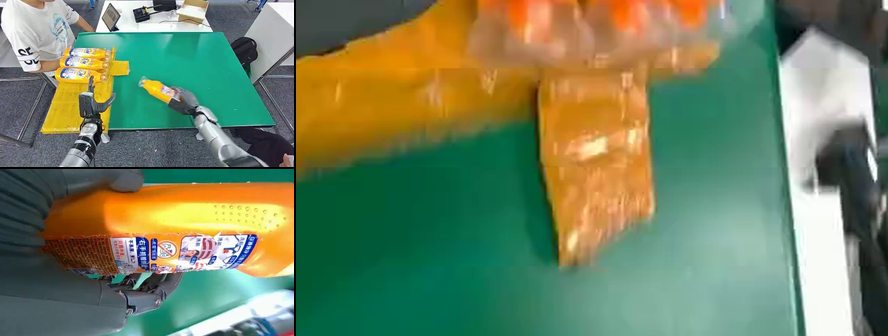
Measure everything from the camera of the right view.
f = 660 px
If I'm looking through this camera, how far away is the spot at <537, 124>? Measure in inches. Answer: Its depth is about 16.0 inches.
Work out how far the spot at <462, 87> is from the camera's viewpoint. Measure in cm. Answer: Looks like 34.4 centimeters.
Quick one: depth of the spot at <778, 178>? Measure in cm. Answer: The spot at <778, 178> sits about 73.9 centimeters away.
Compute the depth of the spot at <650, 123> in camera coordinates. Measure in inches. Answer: Maybe 20.4 inches.
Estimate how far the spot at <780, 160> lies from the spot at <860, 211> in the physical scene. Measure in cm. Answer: Around 25.1 centimeters, point to point.
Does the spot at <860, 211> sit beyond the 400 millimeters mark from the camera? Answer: yes
